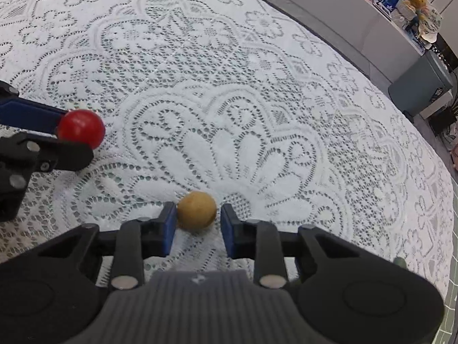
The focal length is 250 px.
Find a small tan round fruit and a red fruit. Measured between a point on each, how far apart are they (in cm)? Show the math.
Small tan round fruit: at (196, 209), depth ≈ 14.7 cm
Red fruit: at (78, 125), depth ≈ 13.7 cm
Gap across the image ≈ 8.5 cm
Depth gap = 14.7 - 13.7 = 1.0 cm
Total distance = sqrt(gap across the image^2 + depth gap^2) = sqrt(8.5^2 + 1.0^2) = 8.6 cm
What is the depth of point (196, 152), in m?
0.203
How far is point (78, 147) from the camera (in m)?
0.129
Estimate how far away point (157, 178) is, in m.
0.184
